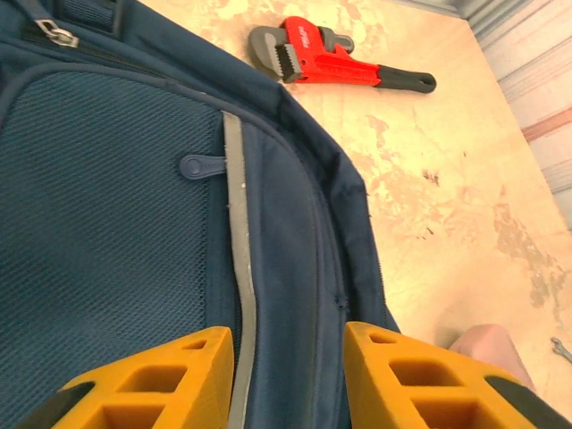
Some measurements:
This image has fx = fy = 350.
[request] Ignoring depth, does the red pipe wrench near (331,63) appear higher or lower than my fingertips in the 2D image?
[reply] Higher
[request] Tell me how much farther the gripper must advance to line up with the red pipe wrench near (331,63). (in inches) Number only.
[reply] 12.6
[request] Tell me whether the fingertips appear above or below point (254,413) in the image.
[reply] Above
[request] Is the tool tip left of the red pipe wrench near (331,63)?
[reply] Yes
